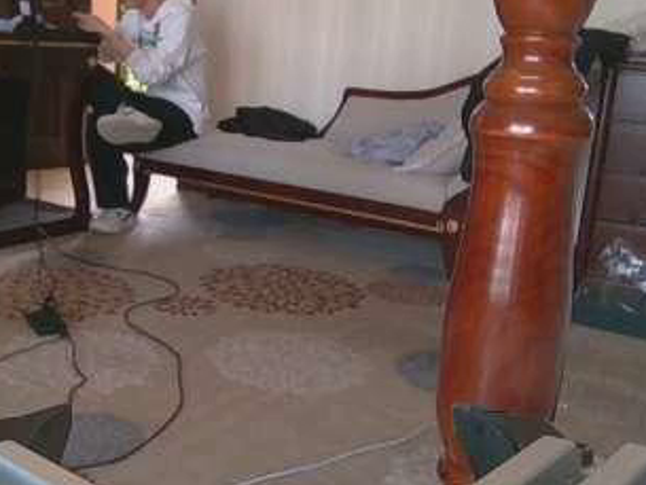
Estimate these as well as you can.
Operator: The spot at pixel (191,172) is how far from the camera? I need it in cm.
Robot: 358.4 cm
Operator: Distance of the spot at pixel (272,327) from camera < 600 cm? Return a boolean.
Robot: True
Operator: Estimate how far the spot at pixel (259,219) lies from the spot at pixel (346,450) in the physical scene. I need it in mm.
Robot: 2229 mm
